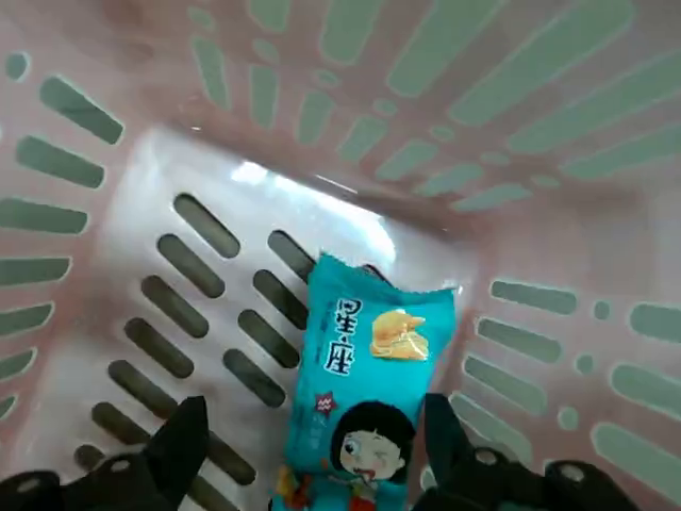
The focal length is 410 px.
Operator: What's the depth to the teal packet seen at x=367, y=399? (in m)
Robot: Approximately 0.156 metres.
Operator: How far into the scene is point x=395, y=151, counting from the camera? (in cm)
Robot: Approximately 13.1 centimetres.
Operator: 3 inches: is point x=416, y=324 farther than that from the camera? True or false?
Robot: True.
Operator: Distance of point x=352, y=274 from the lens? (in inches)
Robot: Approximately 6.2 inches.
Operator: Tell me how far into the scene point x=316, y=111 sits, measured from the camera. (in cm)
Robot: Approximately 12.3 centimetres.
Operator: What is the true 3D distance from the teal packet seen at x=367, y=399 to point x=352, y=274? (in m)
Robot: Approximately 0.048 metres.
